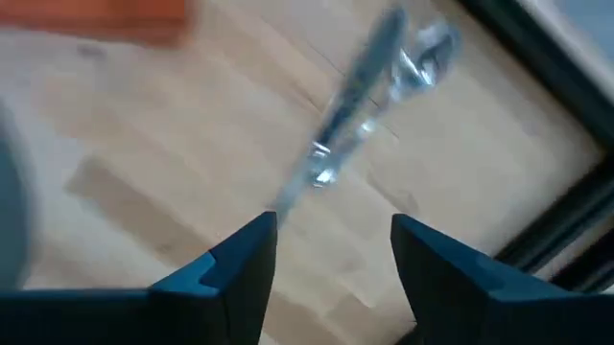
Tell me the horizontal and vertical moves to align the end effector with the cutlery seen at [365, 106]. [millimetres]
34 mm right and 20 mm up.
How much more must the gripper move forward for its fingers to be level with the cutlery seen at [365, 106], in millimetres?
150 mm.
